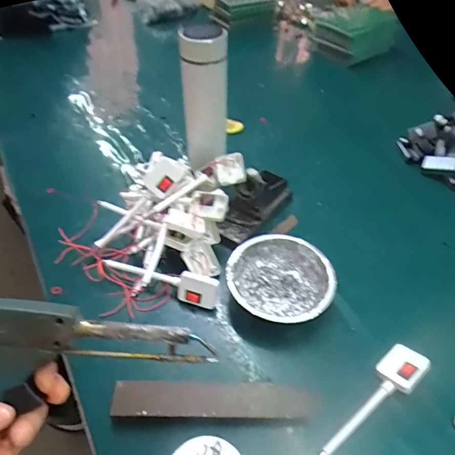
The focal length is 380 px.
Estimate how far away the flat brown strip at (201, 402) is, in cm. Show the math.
Endpoints: (112, 399), (318, 402)
Real span ≈ 21.0 cm
Apparent span = √((318 − 112)² + (402 − 399)²) = 206 px
Depth = focal length × real span / apparent span = 380 × 21.0 / 206 = 38.7 cm
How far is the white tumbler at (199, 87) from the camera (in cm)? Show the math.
Endpoints: (200, 24), (208, 163)
Real span ≈ 20.9 cm
Apparent span = √((208 − 200)² + (163 − 24)²) = 139 px
Depth = focal length × real span / apparent span = 380 × 20.9 / 139 = 57.1 cm
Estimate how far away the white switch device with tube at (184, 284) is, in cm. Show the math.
Endpoints: (103, 261), (219, 294)
Real span ≈ 15.2 cm
Apparent span = √((219 − 103)² + (294 − 261)²) = 121 px
Depth = focal length × real span / apparent span = 380 × 15.2 / 121 = 47.7 cm
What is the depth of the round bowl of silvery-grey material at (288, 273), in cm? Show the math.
Endpoints: (225, 279), (336, 279)
Real span ≈ 13.9 cm
Apparent span = 336 − 225 = 111 px
Depth = focal length × real span / apparent span = 380 × 13.9 / 111 = 47.6 cm
